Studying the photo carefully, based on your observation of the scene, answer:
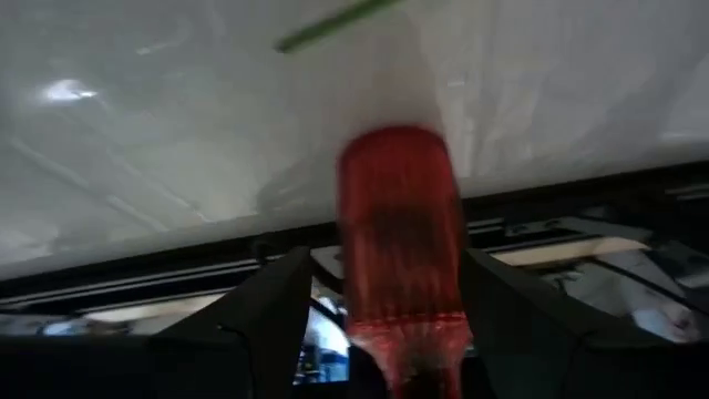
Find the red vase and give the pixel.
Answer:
(399, 237)

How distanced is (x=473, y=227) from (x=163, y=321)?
1.154 feet

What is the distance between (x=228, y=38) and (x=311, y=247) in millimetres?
154

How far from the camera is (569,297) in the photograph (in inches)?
2.87

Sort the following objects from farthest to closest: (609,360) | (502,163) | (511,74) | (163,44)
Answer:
(502,163) → (511,74) → (163,44) → (609,360)

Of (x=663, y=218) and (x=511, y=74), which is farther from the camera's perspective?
(x=663, y=218)

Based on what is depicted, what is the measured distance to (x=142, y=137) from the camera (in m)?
0.157

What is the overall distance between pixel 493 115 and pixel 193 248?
221mm

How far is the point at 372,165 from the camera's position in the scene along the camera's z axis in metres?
0.162

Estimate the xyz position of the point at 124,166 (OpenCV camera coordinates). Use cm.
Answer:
(-11.3, -1.8, 17.3)

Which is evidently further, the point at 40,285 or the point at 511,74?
the point at 40,285

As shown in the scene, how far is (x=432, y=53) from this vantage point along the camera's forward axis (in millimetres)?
131

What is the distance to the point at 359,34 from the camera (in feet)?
0.401

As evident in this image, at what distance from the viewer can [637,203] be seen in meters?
0.213

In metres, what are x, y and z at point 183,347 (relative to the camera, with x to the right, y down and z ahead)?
(-0.020, 0.016, 0.040)

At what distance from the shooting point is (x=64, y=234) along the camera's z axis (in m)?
0.227

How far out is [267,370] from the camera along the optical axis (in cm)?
6.7

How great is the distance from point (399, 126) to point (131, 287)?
0.899ft
